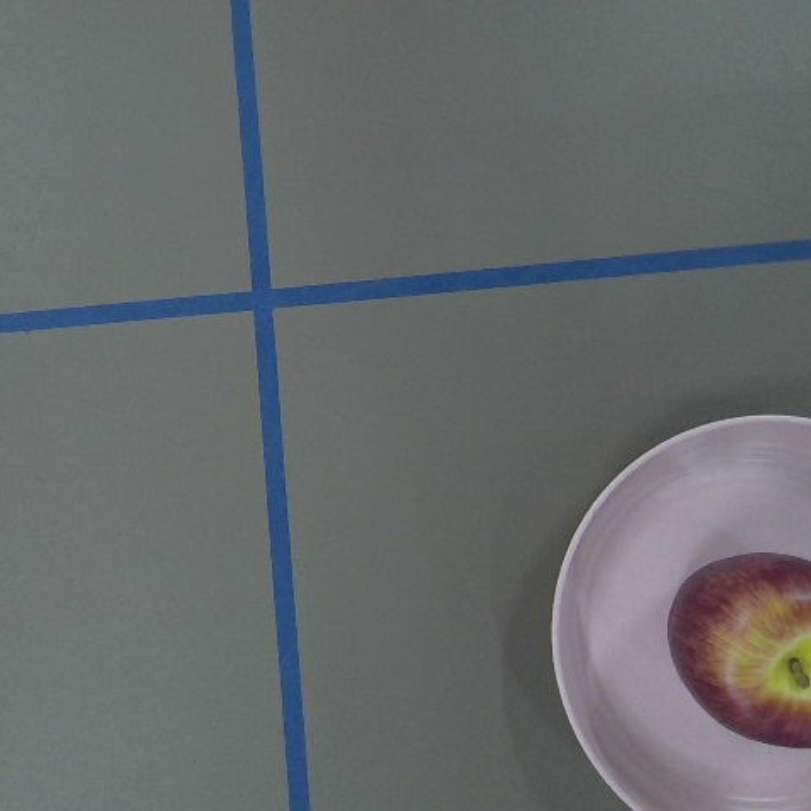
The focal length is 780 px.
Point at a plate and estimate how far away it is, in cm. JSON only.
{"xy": [632, 576], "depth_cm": 37.7}
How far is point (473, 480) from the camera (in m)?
0.390
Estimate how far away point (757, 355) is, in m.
0.386
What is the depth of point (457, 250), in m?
0.398
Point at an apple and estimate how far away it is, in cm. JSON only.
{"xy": [779, 649], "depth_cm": 30.7}
